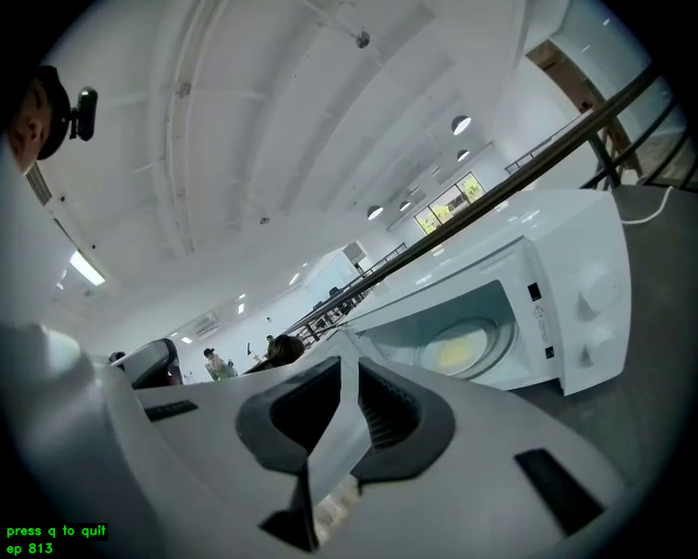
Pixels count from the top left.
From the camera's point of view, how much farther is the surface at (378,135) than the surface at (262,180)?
Roughly 0.58 metres.

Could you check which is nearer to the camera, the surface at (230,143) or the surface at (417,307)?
The surface at (417,307).

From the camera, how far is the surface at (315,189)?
Roughly 4.27 metres.

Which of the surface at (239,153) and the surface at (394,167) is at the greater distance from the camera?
The surface at (394,167).

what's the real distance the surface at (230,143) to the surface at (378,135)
Roughly 3.54 metres.

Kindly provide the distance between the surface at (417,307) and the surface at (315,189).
Roughly 4.87 metres.

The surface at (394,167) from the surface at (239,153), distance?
Roughly 4.84 metres.

